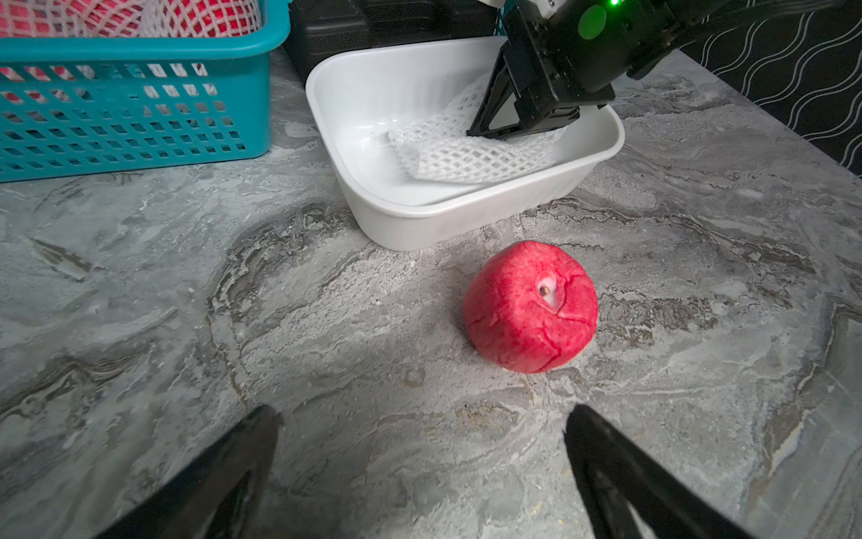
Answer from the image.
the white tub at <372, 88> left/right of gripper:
left
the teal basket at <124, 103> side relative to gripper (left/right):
left
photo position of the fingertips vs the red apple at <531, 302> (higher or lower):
lower
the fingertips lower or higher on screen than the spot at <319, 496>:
higher
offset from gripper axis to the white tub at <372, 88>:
4.5 cm left, 9.0 cm up
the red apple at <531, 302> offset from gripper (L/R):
5.5 cm right
